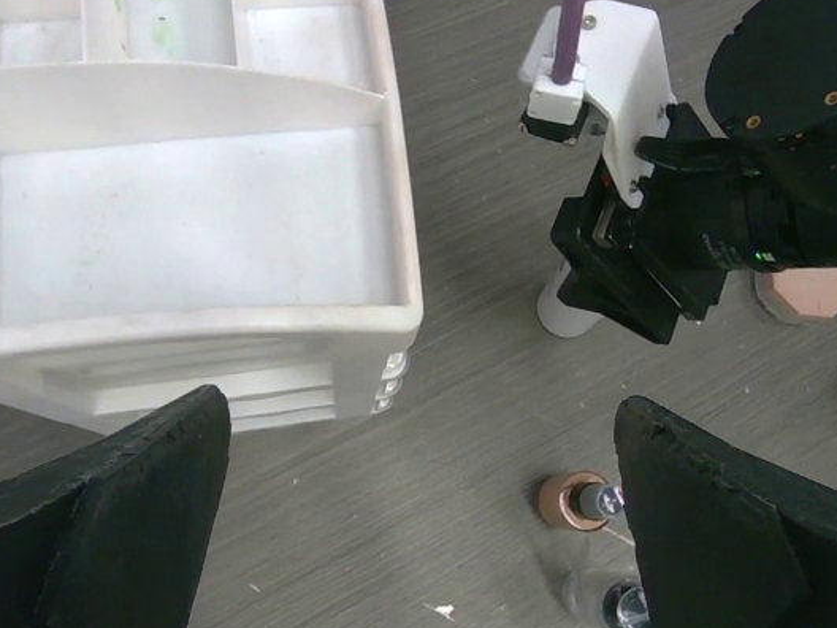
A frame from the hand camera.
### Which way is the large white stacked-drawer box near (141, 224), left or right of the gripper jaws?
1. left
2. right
1. left

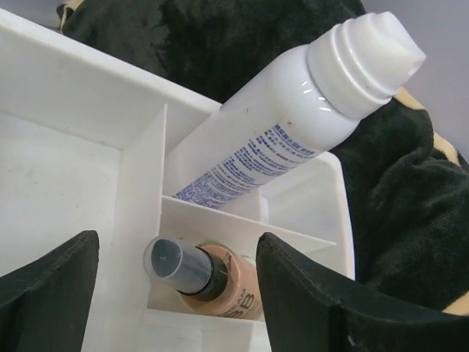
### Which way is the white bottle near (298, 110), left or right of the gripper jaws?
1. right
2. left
1. right

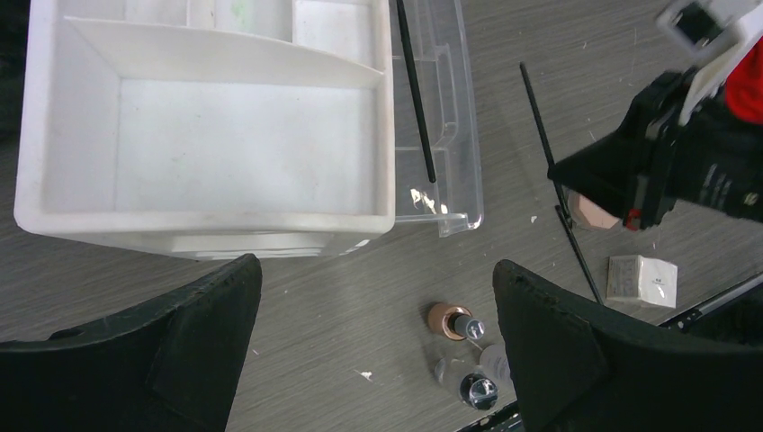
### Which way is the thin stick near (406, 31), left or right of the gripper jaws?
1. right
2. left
1. right

